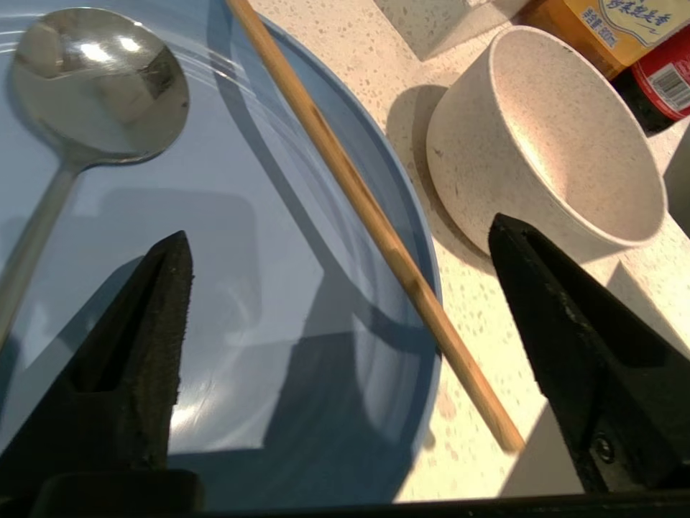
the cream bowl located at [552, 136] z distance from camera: 11 inches
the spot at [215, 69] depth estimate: 7 inches
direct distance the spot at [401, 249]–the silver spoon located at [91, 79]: 4 inches
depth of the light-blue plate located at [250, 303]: 6 inches
